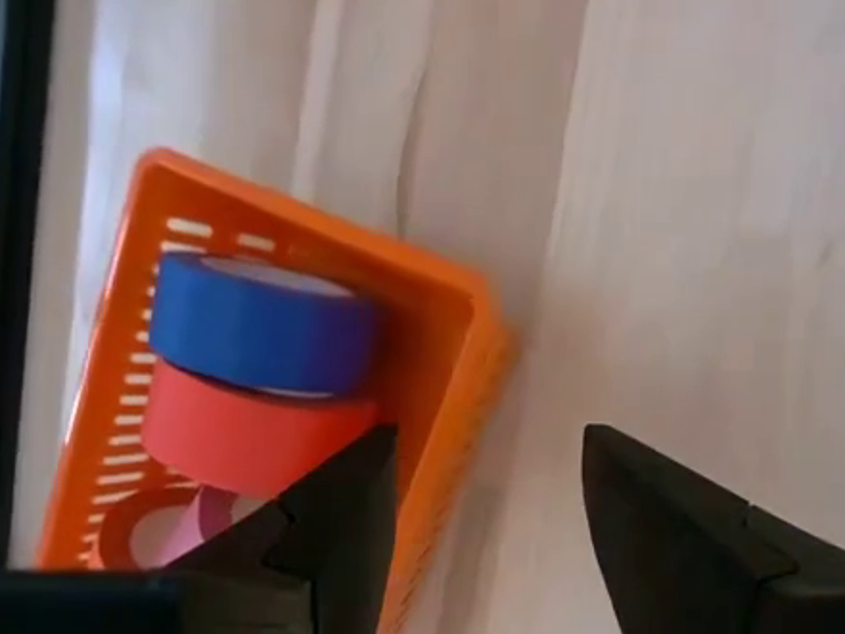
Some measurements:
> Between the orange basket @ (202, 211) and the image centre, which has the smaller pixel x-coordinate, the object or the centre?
the object
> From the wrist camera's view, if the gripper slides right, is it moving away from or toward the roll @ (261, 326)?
away from
